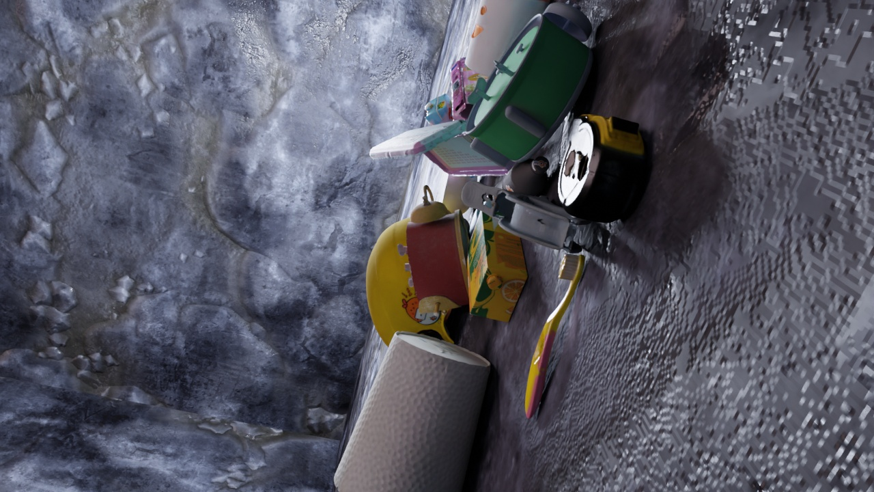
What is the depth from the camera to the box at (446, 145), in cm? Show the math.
Edge pixels: (369, 151), (507, 171)
True span across the view ≈ 17.4 cm
Span in the image = √((507 - 369)² + (171 - 151)²) = 139 px
Focal length ≈ 630 px
Depth = focal length · true span / span in the image = 630 · 17.4 / 139 = 78.9 cm
